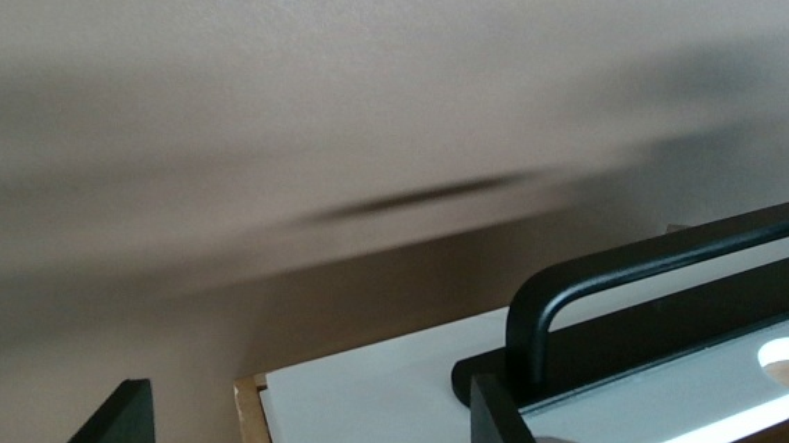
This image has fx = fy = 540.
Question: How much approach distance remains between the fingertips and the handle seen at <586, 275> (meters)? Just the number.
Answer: 0.012

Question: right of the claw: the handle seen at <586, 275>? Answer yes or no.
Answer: Yes

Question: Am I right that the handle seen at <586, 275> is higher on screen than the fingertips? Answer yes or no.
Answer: Yes

